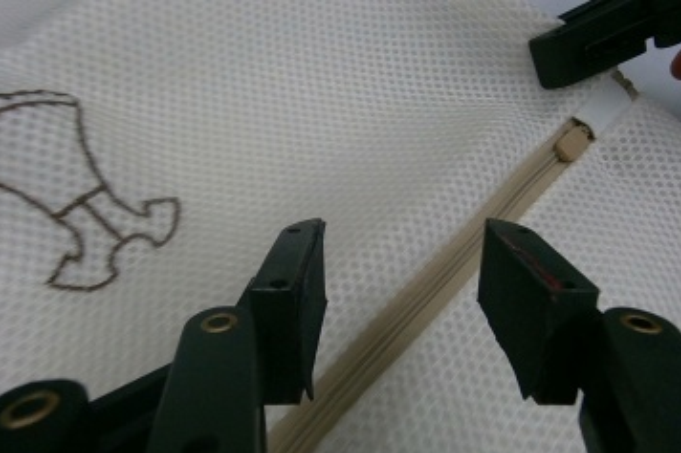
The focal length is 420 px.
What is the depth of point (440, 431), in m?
0.117
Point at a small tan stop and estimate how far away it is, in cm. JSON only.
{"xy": [572, 144], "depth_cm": 19.3}
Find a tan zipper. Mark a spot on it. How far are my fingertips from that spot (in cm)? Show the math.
Where the fingertips would meet: at (399, 257), depth ≈ 11.4 cm
Tan zipper: at (437, 295), depth ≈ 14.8 cm
Ahead = object depth − fingertip depth = 14.8 − 11.4 = 3.4 cm
Right of the fingertips ≈ 1.7 cm
Down from the fingertips ≈ 1.6 cm
Distance = √(ahead² + right² + down²) = √(3.4² + 1.7² + 1.6²) = 4.1 cm
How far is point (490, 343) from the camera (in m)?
0.137
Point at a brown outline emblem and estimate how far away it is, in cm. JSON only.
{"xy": [73, 205], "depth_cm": 14.8}
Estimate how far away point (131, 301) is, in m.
0.142
